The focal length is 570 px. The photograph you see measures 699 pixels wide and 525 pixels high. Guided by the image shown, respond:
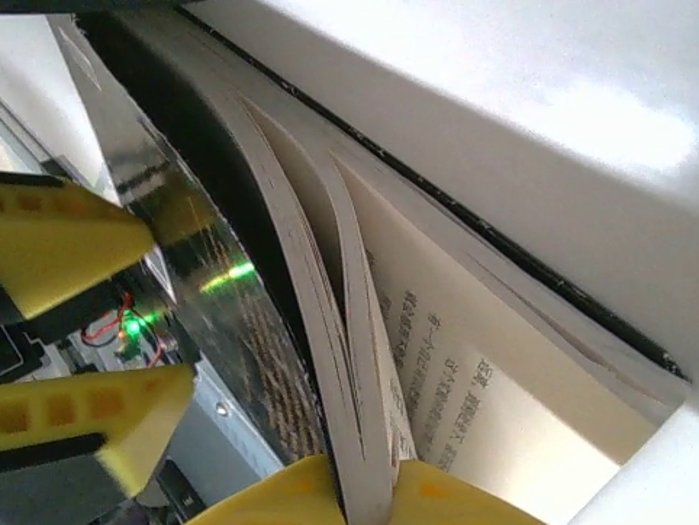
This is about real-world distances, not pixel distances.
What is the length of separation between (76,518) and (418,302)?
126 mm

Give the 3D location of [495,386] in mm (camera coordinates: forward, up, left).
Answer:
(109, -24, -28)

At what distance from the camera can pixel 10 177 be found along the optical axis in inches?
8.15

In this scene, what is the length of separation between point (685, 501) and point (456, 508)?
50mm

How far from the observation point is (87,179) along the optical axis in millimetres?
358

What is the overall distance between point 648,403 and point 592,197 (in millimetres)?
32

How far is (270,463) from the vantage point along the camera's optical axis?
1.052ft

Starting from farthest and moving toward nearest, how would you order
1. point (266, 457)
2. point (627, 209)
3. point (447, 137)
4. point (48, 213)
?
point (266, 457) → point (48, 213) → point (447, 137) → point (627, 209)

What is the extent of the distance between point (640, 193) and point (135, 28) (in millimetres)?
126

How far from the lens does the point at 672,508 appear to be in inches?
3.84

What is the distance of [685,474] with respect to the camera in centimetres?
9.2

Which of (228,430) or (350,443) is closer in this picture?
(350,443)

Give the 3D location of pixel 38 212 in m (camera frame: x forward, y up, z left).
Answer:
(0.205, 0.018, 0.111)

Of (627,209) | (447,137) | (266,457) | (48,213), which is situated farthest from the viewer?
(266,457)

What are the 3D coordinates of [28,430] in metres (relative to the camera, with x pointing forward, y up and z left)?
(0.148, -0.044, 0.084)

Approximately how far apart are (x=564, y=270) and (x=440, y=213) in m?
0.03

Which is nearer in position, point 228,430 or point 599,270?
point 599,270

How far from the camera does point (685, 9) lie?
0.209ft

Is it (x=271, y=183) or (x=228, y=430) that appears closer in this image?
(x=271, y=183)

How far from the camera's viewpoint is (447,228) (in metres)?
0.10

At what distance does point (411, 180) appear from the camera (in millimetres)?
114

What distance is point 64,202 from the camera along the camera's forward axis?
0.21m
